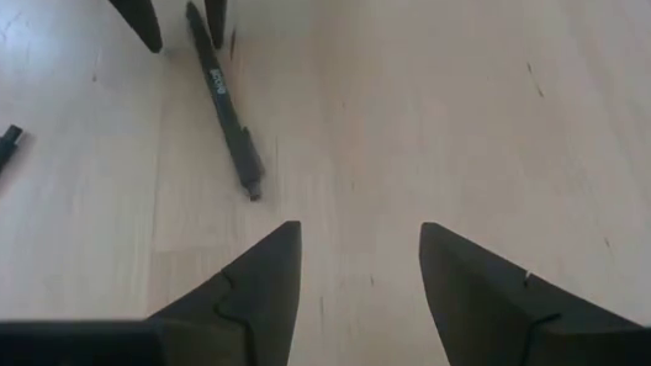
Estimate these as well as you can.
> What depth would a depth sensor at the camera report for the surface at (25, 303) (mm)?
Around 199 mm
> If I drew a straight line from the surface at (513, 311) to the surface at (618, 120), how long would it be (mm)?
Around 182 mm
> The surface at (138, 40) and the surface at (132, 49): distance (mm)?
Around 8 mm
> Find the distance between the surface at (173, 111) and the camera. Measure in mm.
Around 231 mm
